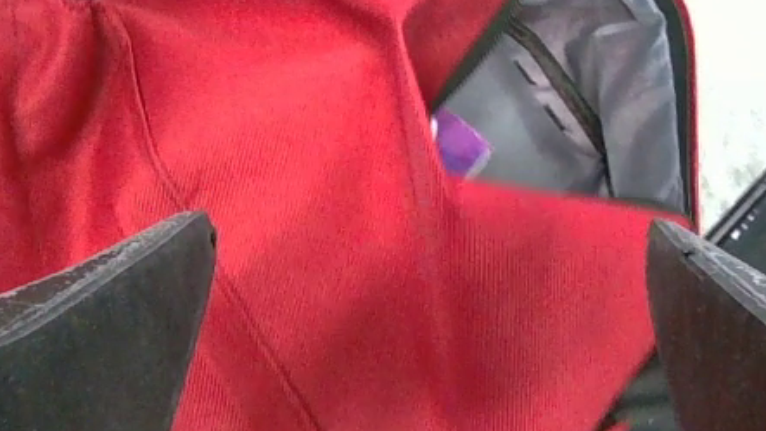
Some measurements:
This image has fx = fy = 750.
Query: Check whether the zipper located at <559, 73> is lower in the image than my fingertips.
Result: No
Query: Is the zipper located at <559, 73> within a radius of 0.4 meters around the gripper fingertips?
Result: Yes
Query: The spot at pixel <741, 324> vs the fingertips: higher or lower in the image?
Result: Lower
